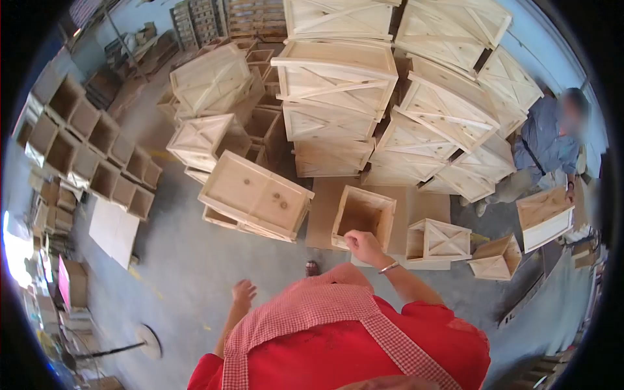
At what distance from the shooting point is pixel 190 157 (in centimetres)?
91.8

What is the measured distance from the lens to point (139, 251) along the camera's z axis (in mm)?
1194

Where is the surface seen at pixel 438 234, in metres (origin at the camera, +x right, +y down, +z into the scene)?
(0.772, 0.216, 0.998)

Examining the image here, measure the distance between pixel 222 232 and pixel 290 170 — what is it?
0.719m

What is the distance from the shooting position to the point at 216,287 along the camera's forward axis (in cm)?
129.2

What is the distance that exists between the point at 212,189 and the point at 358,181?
3.214 feet

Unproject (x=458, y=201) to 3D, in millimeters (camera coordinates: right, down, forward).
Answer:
(1260, 28, 1339)

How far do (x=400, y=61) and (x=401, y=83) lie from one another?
0.112 metres

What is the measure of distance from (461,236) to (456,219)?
14.77 inches

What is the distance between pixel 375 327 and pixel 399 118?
77.6 cm

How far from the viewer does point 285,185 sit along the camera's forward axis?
807mm

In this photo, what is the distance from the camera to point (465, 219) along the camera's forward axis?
131.0 cm

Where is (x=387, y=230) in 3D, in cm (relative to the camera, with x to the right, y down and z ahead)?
(35.8, 14.5, 85.0)

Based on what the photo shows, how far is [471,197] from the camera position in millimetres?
1049

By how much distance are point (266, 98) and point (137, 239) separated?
1621 millimetres

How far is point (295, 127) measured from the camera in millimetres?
928

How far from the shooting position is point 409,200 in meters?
1.269

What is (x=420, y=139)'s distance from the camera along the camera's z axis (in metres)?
0.801
